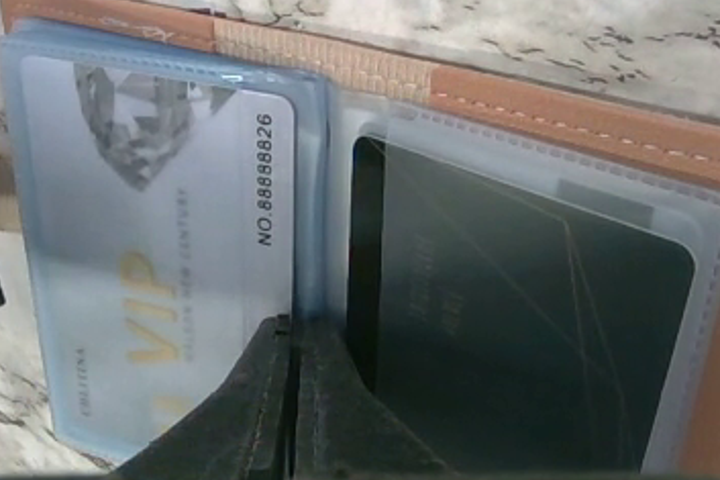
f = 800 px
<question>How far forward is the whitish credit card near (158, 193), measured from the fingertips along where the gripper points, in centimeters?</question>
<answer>2.0</answer>
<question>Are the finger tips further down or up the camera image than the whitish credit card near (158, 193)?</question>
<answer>down</answer>
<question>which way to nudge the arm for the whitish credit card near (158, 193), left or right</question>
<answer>left</answer>
